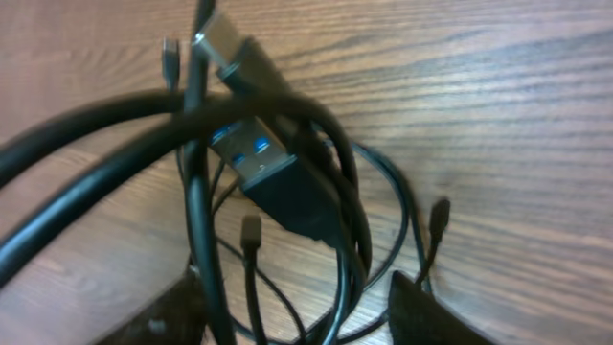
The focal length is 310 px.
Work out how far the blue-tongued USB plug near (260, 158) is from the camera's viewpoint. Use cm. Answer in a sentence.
In this image, the depth of the blue-tongued USB plug near (260, 158) is roughly 7.9 cm.
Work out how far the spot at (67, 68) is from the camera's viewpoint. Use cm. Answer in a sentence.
In this image, the depth of the spot at (67, 68) is roughly 38.4 cm.
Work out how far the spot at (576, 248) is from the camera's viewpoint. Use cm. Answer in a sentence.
In this image, the depth of the spot at (576, 248) is roughly 18.2 cm.
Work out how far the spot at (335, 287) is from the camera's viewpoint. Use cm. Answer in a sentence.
In this image, the depth of the spot at (335, 287) is roughly 25.0 cm.
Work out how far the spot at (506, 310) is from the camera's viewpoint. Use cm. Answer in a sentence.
In this image, the depth of the spot at (506, 310) is roughly 19.9 cm.
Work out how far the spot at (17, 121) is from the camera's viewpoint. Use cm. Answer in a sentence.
In this image, the depth of the spot at (17, 121) is roughly 44.2 cm.
